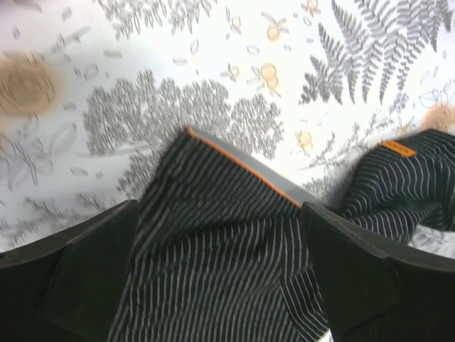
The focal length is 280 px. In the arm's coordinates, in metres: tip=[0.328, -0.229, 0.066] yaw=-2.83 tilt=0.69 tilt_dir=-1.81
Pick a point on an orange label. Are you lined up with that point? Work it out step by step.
Orange label: at (392, 145)
Going straight down, the gripper lands at: (197, 185)
Error right in the image ≈ 0.174 m
Error up in the image ≈ 0.014 m
Image right, in the arm's axes = (cos(yaw), sin(yaw)) = (cos(-2.83), sin(-2.83)) = (-0.952, -0.307)
Image up, in the arm's axes = (-sin(yaw), cos(yaw)) = (0.307, -0.952)
Move = error right × image right + error up × image up = 0.174 × (-0.952, -0.307) + 0.014 × (0.307, -0.952) = (-0.161, -0.067) m
Goal = tip + move = (0.328, -0.229) + (-0.161, -0.067) = (0.167, -0.296) m
Distance to move = √((-0.161)² + (-0.067)²) = 0.174 m
Lined up (within 0.02 m)? 0.174 ≥ 0.02, so no
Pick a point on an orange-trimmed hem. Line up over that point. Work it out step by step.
Orange-trimmed hem: at (192, 133)
Going straight down, the gripper lands at: (197, 185)
Error right in the image ≈ -0.002 m
Error up in the image ≈ 0.034 m
Image right, in the arm's axes = (cos(yaw), sin(yaw)) = (cos(-2.83), sin(-2.83)) = (-0.952, -0.307)
Image up, in the arm's axes = (-sin(yaw), cos(yaw)) = (0.307, -0.952)
Move = error right × image right + error up × image up = -0.002 × (-0.952, -0.307) + 0.034 × (0.307, -0.952) = (0.012, -0.032) m
Goal = tip + move = (0.328, -0.229) + (0.012, -0.032) = (0.340, -0.261) m
Distance to move = √(0.012² + (-0.032)²) = 0.034 m
Already lined up (within 0.02 m)? 0.034 ≥ 0.02, so no
